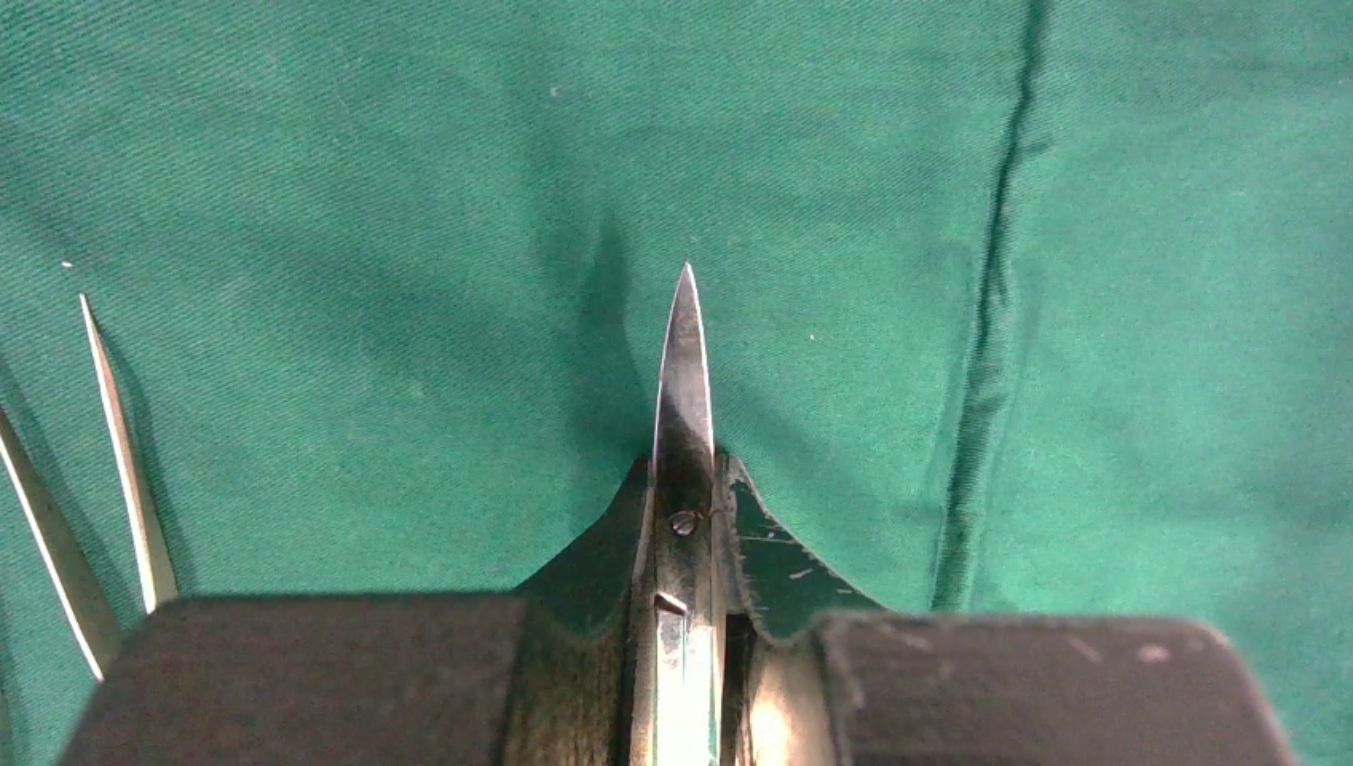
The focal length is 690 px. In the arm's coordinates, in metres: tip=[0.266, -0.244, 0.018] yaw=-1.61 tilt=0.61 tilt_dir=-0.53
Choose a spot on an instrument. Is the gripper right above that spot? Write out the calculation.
Instrument: pixel (688, 647)
Going straight down, the gripper lands at: (684, 468)
Offset right in the picture ≈ -0.012 m
Offset up in the picture ≈ -0.014 m
Picture right, in the arm's axes = (cos(yaw), sin(yaw)) = (cos(-1.61), sin(-1.61)) = (-0.039, -0.999)
Picture up, in the arm's axes = (-sin(yaw), cos(yaw)) = (0.999, -0.039)
Move = offset right * picture right + offset up * picture up = -0.012 * (-0.039, -0.999) + (-0.014) * (0.999, -0.039) = (-0.014, 0.013) m
Goal = tip + move = (0.266, -0.244) + (-0.014, 0.013) = (0.252, -0.231) m
Distance to move = sqrt((-0.014)^2 + 0.013^2) = 0.019 m
Lined up (within 0.02 m)? 0.019 < 0.02, so yes
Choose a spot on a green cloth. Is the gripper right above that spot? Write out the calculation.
Green cloth: pixel (374, 203)
Going straight down, the gripper lands at: (684, 468)
Offset right in the picture ≈ -0.055 m
Offset up in the picture ≈ 0.058 m
Picture right, in the arm's axes = (cos(yaw), sin(yaw)) = (cos(-1.61), sin(-1.61)) = (-0.039, -0.999)
Picture up, in the arm's axes = (-sin(yaw), cos(yaw)) = (0.999, -0.039)
Move = offset right * picture right + offset up * picture up = -0.055 * (-0.039, -0.999) + 0.058 * (0.999, -0.039) = (0.060, 0.053) m
Goal = tip + move = (0.266, -0.244) + (0.060, 0.053) = (0.326, -0.191) m
Distance to move = sqrt(0.060^2 + 0.053^2) = 0.080 m
Lined up (within 0.02 m)? 0.080 >= 0.02, so no
